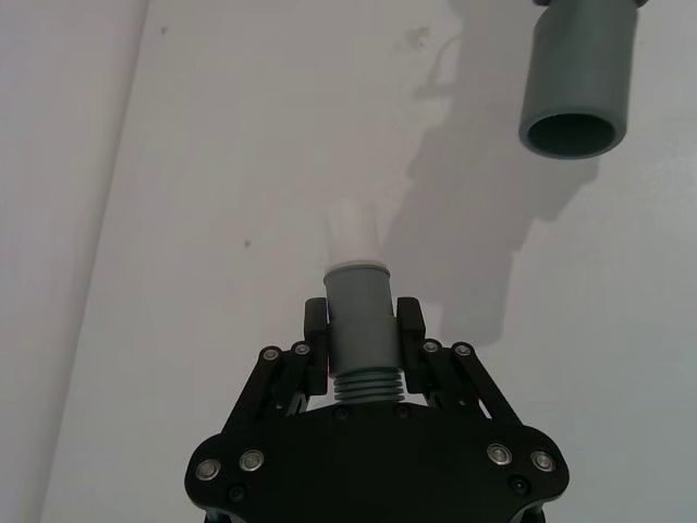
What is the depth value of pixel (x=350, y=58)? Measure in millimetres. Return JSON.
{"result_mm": 343}

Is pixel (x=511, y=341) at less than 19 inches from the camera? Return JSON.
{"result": true}

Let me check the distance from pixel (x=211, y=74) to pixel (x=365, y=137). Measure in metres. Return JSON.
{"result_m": 0.183}

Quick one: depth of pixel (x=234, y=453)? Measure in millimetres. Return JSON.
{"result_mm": 98}

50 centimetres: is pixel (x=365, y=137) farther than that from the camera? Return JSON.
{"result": false}

